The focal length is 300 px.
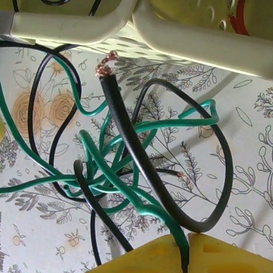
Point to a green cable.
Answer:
(132,199)

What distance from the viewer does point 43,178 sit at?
0.23 m

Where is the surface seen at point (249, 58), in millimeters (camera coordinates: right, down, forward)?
(32, -22, 81)

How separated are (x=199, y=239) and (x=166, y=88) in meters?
0.12

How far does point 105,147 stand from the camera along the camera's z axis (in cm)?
21.4

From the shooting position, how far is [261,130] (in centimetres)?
15.7

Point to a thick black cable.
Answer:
(132, 152)

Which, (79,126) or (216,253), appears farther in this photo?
(79,126)

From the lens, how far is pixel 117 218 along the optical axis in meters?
0.21

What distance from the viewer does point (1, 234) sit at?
276 mm

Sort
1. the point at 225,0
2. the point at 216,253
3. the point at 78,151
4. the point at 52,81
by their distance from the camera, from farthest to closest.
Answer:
the point at 52,81 → the point at 78,151 → the point at 225,0 → the point at 216,253

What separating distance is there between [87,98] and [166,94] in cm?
6.7

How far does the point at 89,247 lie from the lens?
220 millimetres

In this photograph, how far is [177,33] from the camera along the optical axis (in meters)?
0.10

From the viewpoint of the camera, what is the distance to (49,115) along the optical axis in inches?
9.90

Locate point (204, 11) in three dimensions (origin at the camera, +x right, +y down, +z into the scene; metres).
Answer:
(0.031, -0.056, 0.133)

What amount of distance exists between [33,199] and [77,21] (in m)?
0.18

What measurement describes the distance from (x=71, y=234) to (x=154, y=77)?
0.13 meters

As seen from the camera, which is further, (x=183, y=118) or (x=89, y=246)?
(x=89, y=246)
